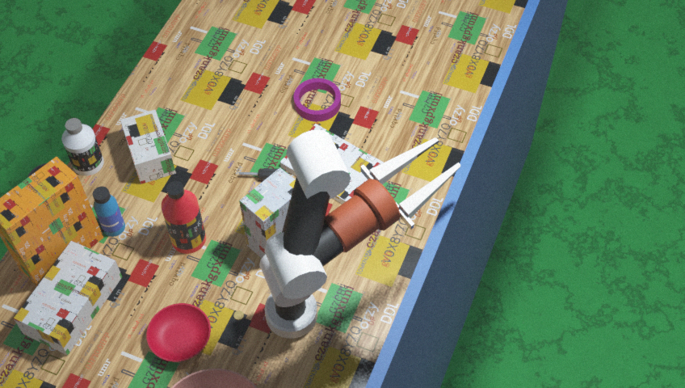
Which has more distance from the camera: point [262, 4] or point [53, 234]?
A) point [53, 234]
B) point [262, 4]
B
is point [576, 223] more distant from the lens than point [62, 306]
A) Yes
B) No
A
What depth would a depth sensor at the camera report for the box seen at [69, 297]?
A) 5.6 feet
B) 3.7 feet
A
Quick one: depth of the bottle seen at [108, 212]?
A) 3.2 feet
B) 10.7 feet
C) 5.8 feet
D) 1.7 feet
C
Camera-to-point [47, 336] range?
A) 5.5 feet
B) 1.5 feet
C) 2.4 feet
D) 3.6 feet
A
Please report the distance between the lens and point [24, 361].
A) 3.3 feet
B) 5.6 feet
B
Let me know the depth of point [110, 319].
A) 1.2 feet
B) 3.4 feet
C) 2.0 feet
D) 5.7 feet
D
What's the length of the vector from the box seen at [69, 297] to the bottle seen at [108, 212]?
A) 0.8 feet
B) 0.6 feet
B
